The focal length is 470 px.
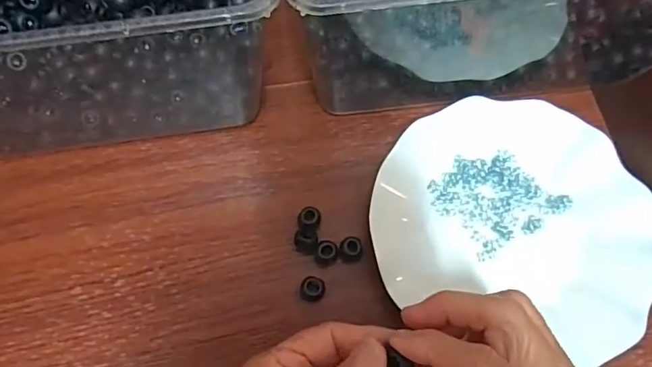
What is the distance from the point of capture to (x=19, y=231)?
332 millimetres

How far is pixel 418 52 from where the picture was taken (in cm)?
36.0

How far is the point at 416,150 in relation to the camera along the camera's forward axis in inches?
13.04

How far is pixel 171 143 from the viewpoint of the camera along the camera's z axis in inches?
13.97

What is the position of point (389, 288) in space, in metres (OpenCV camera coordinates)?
(0.040, 0.066, 0.296)

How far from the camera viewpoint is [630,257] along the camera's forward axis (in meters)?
0.303

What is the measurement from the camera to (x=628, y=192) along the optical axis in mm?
317

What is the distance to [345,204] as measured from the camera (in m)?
0.344

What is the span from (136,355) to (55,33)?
0.646 ft

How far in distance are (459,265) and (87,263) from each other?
25.0 cm

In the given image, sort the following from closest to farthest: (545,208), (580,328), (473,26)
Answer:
(580,328)
(545,208)
(473,26)

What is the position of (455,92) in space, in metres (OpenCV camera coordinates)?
(0.097, -0.068, 0.352)

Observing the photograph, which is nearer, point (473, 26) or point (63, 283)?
point (63, 283)

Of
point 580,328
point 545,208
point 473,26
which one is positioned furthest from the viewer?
point 473,26

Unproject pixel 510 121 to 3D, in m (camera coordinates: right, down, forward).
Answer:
(0.133, -0.045, 0.342)

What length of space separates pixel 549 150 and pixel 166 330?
289mm

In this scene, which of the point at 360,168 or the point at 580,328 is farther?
the point at 360,168

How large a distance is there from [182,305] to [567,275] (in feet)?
0.822

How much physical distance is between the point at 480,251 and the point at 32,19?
33.7 cm

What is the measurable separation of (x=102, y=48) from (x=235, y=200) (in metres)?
0.139

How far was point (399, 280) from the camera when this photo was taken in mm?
300

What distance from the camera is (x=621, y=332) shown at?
0.284 meters
